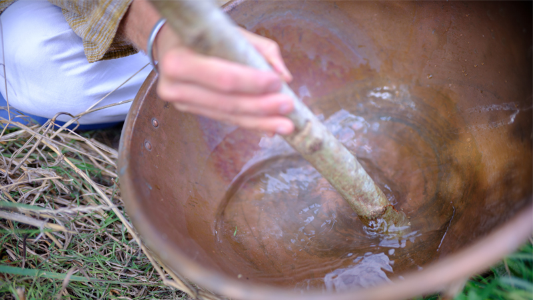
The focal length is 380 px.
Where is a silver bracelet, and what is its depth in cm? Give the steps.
Position in the image: (152, 40)
Edge pixels: (156, 72), (159, 19)
Size in pixels = √((159 − 156)² + (72 − 19)²) = 53 px
Physical size ≈ 6.0 cm
Depth = focal length × physical size / size in pixels = 380 × 6.0 / 53 = 43.0 cm
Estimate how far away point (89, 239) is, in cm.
63.8
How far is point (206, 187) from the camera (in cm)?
55.7
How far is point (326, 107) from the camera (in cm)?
63.6
